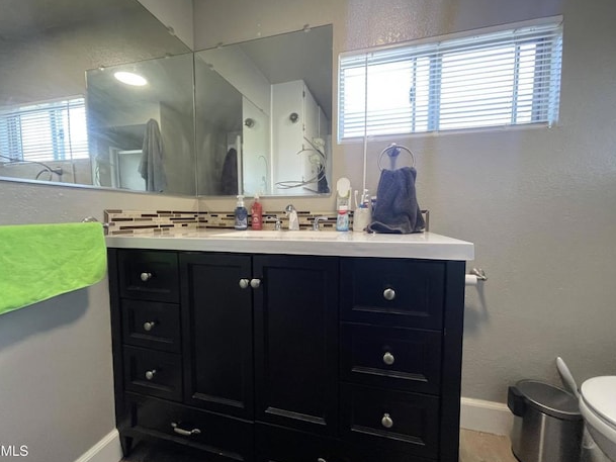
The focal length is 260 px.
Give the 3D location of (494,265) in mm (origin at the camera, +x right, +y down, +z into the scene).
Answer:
(828, 153, 1175)

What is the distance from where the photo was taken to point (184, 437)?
95cm

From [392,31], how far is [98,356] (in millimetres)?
1849

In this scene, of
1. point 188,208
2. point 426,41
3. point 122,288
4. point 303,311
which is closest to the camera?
point 303,311

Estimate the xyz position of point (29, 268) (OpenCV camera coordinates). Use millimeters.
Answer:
(-743, 100, 680)

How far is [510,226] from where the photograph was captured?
1146mm

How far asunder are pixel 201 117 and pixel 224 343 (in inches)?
49.5

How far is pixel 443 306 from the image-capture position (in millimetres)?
690

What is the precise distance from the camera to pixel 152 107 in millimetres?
1253

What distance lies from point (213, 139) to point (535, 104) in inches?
60.9

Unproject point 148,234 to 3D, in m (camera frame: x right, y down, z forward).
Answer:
(-0.72, 0.01, 1.15)

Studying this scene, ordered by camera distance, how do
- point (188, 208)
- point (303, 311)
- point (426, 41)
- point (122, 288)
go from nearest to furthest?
1. point (303, 311)
2. point (122, 288)
3. point (426, 41)
4. point (188, 208)

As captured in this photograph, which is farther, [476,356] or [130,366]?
[476,356]

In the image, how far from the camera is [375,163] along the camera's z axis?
1272 millimetres

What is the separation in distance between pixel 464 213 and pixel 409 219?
1.02 feet

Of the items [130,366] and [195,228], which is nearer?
[130,366]

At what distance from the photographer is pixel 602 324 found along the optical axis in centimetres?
109

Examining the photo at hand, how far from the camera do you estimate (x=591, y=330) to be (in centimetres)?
110

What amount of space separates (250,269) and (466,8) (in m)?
1.41

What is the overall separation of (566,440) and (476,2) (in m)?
1.76

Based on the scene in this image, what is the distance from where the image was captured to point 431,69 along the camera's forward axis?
121cm

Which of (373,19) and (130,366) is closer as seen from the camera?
(130,366)

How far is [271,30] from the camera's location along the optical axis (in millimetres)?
1338
